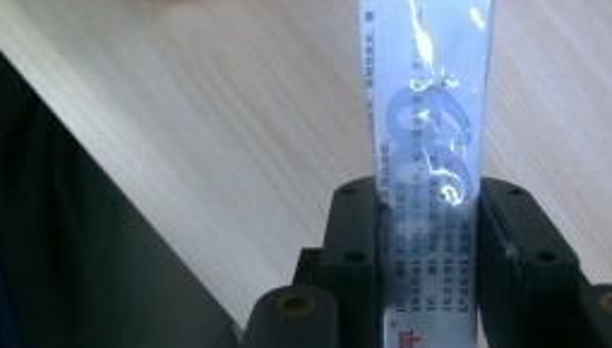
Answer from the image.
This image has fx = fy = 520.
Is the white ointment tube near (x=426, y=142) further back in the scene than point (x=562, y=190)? no
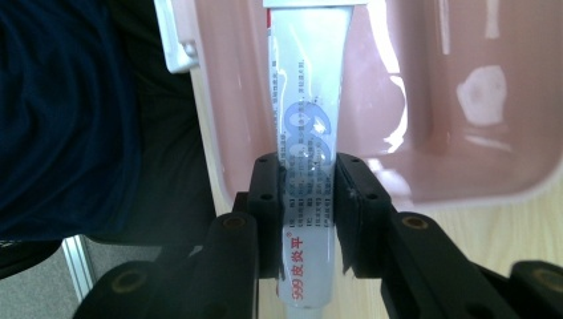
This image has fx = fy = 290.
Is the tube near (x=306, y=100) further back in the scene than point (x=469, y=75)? no
